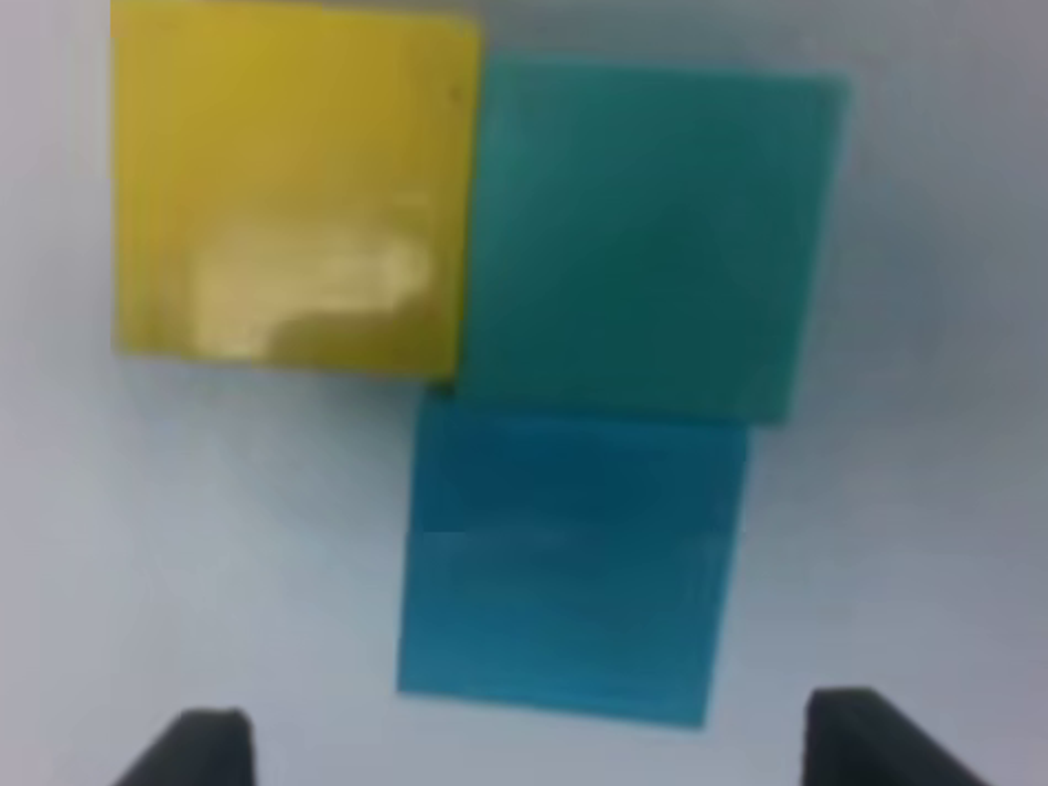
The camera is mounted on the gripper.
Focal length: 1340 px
### Give your best guess for how wide the yellow cube at x=294, y=184 is.
[A] 16.2 inches
[B] 1.5 inches
[C] 7.4 inches
[D] 3.4 inches
[B]

### For this image, determine the depth of the teal-green cube at x=647, y=239.
[A] 5.8 inches
[B] 9.9 inches
[C] 16.7 inches
[A]

### Could you estimate how far the yellow cube at x=294, y=184 is from the camera?
[A] 5.8 inches
[B] 1.4 inches
[C] 11.6 inches
[D] 2.9 inches
[A]

### How far away from the viewer does the sky-blue cube at x=570, y=561 sit?
[A] 6.2 inches
[B] 10.4 inches
[C] 29.3 inches
[D] 17.5 inches
[A]

